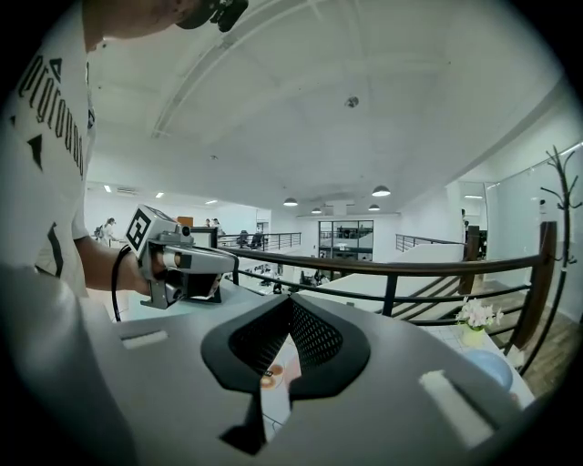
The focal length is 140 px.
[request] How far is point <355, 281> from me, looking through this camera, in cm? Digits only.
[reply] 204.5
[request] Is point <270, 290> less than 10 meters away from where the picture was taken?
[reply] yes
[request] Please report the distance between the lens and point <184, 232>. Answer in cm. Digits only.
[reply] 20.4
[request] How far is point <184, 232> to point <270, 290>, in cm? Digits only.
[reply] 658.4
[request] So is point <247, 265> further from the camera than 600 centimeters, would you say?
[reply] no
